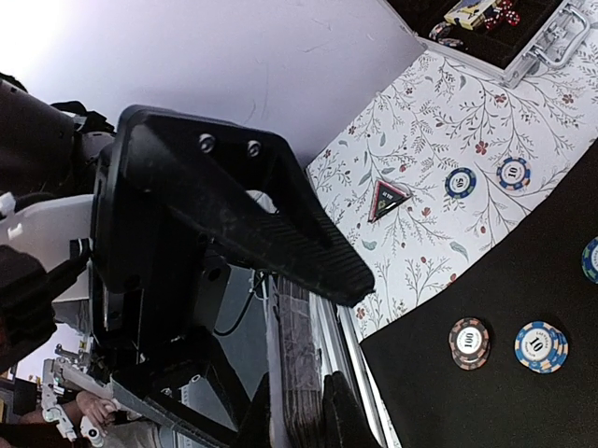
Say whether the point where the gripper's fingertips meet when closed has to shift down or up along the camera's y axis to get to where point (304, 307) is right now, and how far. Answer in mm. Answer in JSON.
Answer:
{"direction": "up", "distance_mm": 26}

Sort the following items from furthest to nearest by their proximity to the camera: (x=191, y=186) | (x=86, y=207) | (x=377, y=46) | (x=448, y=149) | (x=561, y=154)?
(x=377, y=46), (x=448, y=149), (x=561, y=154), (x=86, y=207), (x=191, y=186)

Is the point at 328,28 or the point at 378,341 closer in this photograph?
the point at 378,341

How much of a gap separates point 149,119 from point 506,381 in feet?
1.04

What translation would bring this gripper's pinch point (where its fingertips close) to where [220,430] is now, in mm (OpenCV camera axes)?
(-36, 37, 20)

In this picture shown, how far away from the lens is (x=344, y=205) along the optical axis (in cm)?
48.1

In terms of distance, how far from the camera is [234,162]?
10.7cm

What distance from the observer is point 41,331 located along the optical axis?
0.08 metres

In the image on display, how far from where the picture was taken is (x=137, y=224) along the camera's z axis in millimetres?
103

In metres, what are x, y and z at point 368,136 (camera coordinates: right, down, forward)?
(0.110, -0.139, 0.496)

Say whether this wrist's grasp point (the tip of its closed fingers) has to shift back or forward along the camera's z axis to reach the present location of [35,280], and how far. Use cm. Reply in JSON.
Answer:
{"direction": "back", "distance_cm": 1.7}

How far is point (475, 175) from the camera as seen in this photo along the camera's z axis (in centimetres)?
32.5

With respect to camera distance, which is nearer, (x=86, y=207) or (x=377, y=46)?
(x=86, y=207)

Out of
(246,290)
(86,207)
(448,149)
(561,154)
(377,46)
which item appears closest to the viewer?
(86,207)

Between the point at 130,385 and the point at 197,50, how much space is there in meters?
0.51

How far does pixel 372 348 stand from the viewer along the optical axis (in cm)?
33.0

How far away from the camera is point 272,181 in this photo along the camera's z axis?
12.1cm

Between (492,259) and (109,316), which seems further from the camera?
(492,259)

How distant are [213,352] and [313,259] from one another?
4.36 inches

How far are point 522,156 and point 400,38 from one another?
0.34 m

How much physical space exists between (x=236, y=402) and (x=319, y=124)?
0.56 metres

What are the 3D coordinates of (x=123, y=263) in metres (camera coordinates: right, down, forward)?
(-0.065, 0.015, 0.105)

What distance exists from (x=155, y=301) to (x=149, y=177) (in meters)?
0.07

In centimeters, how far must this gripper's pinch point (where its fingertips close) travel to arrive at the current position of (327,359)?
33.0

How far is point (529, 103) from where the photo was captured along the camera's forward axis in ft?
0.95

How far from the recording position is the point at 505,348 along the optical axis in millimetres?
233

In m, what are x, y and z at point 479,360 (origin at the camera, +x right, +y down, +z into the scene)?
(0.167, 0.129, 0.246)
